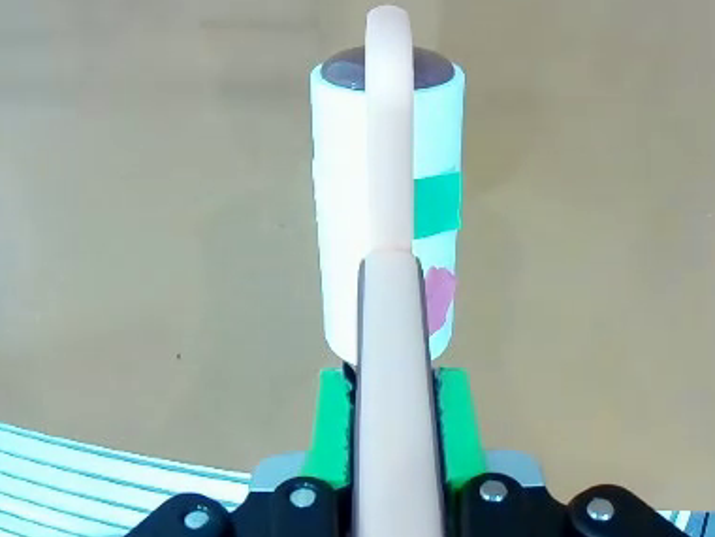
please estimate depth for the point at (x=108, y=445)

0.452 m

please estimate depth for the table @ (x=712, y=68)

0.299 m

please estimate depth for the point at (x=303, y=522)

0.107 m

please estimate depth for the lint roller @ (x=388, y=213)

0.165 m

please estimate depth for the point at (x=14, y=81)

0.363 m

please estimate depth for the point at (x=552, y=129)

0.325 m

